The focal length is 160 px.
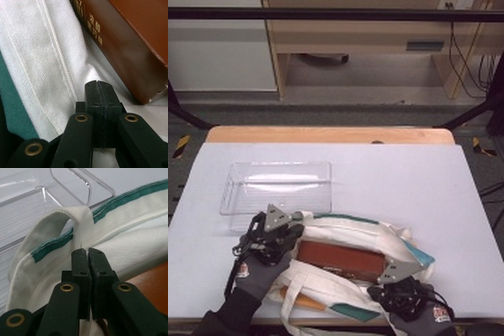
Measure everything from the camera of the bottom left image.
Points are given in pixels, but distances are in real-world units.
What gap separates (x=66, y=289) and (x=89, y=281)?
0.01 meters

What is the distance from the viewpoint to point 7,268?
0.581 ft

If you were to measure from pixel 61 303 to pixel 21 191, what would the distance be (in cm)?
24.5

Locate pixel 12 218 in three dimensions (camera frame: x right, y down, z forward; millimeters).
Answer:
(-102, -48, 220)

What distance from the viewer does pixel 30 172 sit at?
287 millimetres

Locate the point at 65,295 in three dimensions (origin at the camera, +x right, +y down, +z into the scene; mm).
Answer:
(-8, 18, 67)

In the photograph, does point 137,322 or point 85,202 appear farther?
point 85,202

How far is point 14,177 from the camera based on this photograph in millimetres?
275

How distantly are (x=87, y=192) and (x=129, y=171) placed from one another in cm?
10.8

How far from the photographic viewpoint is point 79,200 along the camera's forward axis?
255 millimetres

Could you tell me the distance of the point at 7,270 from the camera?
17.6 centimetres

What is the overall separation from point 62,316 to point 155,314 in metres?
0.03

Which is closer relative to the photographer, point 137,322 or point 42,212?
point 137,322

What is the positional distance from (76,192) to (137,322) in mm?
245

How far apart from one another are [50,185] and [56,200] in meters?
0.04

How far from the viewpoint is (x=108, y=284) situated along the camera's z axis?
0.266 feet

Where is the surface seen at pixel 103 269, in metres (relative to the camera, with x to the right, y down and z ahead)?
(0.010, 0.009, 0.086)

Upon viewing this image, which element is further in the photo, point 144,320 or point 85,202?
point 85,202

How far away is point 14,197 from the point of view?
0.805ft

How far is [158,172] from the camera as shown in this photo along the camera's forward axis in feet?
1.05

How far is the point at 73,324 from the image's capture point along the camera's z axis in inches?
2.08
